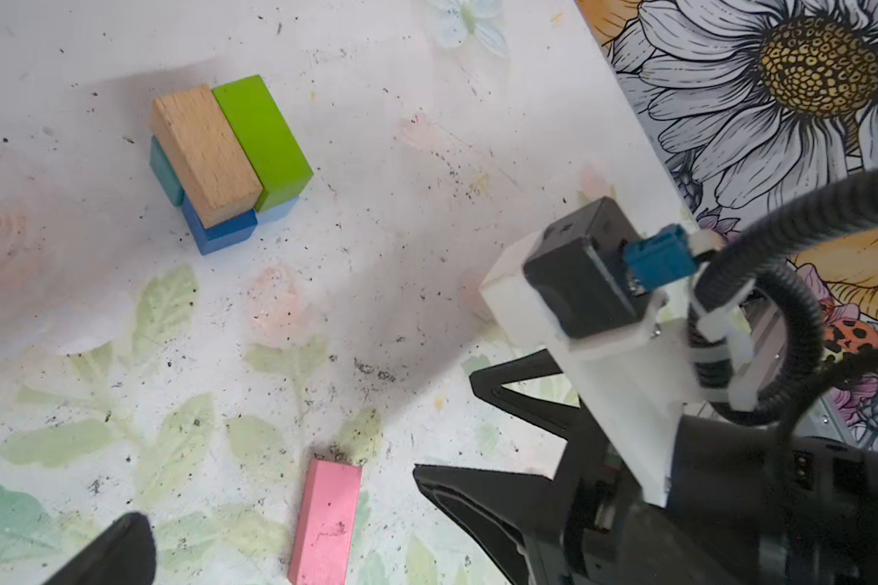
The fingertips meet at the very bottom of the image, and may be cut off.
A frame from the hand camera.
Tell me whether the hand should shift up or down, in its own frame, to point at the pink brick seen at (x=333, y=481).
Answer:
Go down.
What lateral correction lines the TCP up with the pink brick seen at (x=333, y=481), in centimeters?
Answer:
3.1 cm left, approximately.
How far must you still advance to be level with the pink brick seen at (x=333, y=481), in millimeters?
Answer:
Around 136 mm forward.
